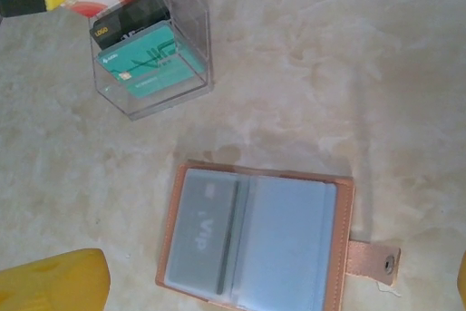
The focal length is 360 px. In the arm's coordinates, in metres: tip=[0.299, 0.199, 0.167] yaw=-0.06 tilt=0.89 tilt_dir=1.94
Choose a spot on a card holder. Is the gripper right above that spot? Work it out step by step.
Card holder: pixel (291, 251)
Spot straight below the gripper: (395, 260)
Offset right in the picture ≈ -0.069 m
Offset up in the picture ≈ 0.006 m
Picture right, in the arm's axes = (cos(yaw), sin(yaw)) = (cos(-0.06), sin(-0.06)) = (0.998, -0.060)
Picture up, in the arm's axes = (-sin(yaw), cos(yaw)) = (0.060, 0.998)
Move = offset right × picture right + offset up × picture up = -0.069 × (0.998, -0.060) + 0.006 × (0.060, 0.998) = (-0.069, 0.010) m
Target = tip + move = (0.299, 0.199) + (-0.069, 0.010) = (0.230, 0.209) m
Distance to move = √((-0.069)² + 0.010²) = 0.070 m
Lined up (within 0.02 m)? 0.070 ≥ 0.02, so no
